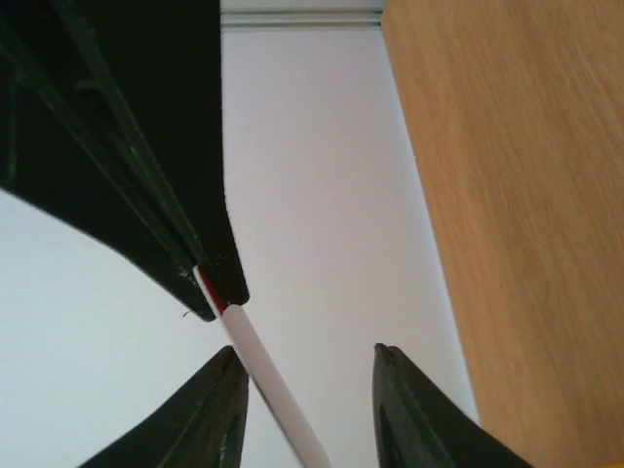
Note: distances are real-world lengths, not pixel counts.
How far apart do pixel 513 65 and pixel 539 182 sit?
0.396 ft

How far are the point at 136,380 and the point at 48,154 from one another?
0.507 m

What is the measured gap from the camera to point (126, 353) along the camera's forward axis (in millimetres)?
494

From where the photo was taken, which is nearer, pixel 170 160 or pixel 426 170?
pixel 170 160

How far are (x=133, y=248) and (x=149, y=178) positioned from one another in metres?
0.017

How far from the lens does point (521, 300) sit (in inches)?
15.53

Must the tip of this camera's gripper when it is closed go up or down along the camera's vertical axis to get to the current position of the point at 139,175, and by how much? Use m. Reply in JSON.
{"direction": "up", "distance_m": 0.044}

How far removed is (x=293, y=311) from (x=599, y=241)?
0.361 meters

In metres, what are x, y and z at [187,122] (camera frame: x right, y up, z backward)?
(-0.019, 0.017, -0.061)

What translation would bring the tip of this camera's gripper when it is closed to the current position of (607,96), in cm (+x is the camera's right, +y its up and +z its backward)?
(22.1, 13.4, -18.5)

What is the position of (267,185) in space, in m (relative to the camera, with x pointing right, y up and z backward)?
(-0.064, 0.071, -0.594)

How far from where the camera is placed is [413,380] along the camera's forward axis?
0.071 m

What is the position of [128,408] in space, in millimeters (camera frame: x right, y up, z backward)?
(-226, -221, -473)

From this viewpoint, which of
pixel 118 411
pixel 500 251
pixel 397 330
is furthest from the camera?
pixel 397 330

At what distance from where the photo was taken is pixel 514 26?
0.367m

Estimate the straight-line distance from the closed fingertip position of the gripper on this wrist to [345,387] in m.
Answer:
0.456

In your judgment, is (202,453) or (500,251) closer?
(202,453)

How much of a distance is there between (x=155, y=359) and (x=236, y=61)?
19.59 inches

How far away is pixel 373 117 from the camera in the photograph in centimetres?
66.3

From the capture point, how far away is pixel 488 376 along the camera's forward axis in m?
0.466

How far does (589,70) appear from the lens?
0.292m

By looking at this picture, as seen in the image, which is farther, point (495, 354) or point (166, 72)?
point (495, 354)

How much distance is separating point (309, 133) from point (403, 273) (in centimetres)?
27.4

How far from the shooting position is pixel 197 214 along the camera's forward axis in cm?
7.1

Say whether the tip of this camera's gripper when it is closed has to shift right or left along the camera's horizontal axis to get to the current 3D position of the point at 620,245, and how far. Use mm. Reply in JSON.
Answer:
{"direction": "right", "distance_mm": 231}

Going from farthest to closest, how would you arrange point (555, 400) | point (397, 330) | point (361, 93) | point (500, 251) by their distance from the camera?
point (361, 93) > point (397, 330) > point (500, 251) > point (555, 400)

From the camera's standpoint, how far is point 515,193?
0.388 m
